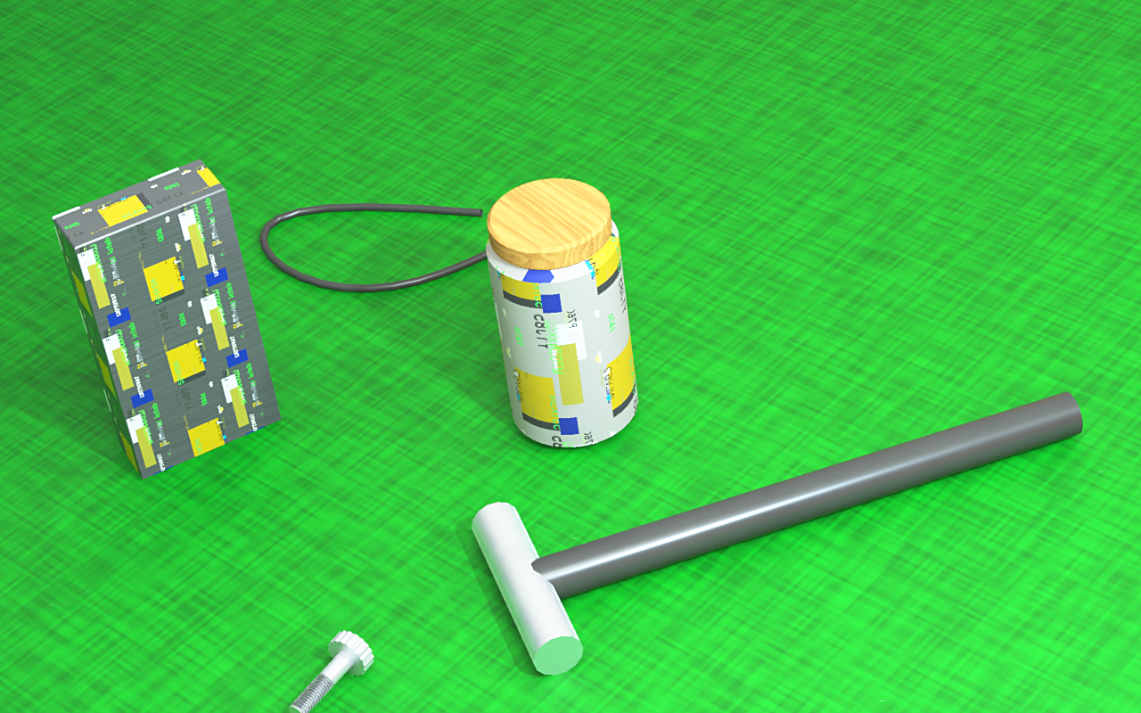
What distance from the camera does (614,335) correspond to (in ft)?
4.415

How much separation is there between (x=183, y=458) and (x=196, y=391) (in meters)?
0.046

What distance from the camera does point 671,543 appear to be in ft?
4.228

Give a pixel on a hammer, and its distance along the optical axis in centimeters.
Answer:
(739, 519), 129.6 centimeters

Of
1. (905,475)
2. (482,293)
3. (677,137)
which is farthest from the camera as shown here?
(677,137)

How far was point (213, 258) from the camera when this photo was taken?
1348 mm

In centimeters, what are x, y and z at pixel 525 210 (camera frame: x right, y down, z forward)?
(-2.5, -8.0, 132.3)

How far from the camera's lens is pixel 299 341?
58.67 inches

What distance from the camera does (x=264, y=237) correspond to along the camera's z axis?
1570 mm

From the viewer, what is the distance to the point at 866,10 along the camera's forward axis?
1.713 metres

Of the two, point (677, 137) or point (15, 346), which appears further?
point (677, 137)

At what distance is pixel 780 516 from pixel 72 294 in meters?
0.515

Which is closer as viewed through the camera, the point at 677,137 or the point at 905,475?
the point at 905,475

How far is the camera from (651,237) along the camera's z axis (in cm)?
153.4

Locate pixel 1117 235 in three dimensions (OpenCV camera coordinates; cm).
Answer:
(33.5, -7.4, 148.4)

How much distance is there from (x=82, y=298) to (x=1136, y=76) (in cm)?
71.9

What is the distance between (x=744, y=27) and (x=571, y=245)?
0.468 meters

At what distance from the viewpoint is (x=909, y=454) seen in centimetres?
131.6
